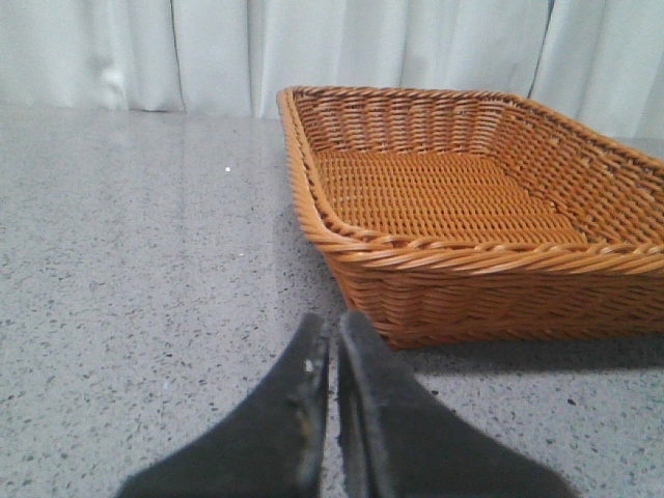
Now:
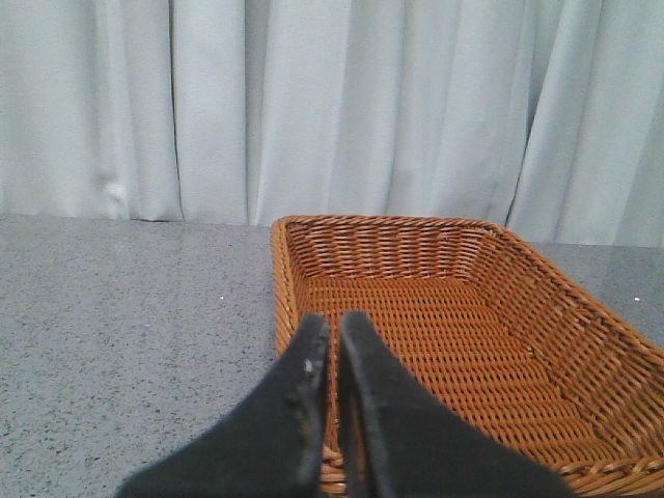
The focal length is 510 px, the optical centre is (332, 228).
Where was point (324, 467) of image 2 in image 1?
on the gripper
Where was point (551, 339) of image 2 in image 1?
[576, 191]
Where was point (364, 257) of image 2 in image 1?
[376, 132]
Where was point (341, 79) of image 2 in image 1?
out of view
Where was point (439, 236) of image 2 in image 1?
[455, 109]
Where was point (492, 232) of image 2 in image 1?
[512, 103]
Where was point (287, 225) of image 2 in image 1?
[295, 94]
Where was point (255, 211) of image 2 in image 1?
[260, 99]
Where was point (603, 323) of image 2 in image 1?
[635, 163]
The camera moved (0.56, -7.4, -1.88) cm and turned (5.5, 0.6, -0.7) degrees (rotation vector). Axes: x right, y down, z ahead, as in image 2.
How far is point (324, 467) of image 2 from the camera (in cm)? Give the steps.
Match in image 1: it moves with the camera, so can't triangulate
Depth by eye ≈ 5.4 cm
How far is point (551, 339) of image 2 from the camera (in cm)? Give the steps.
Match in image 1: (576, 191)
Lens distortion: small
Corrected for the turn = (576, 191) rotated by (-5.5, -0.6, 0.7) degrees = (569, 243)
Parallax in y = 243 − 339 = -96 px
Pixels from centre = 243 − 228 = 15 px
Depth = (focal length × move down − pixels from centre × move ahead) / parallax = (510 × (-7.4) − 15 × (-1.88)) / (-96) = (-3774 − (-28.2)) / (-96) = -3745.8 / (-96) = 39.0 cm
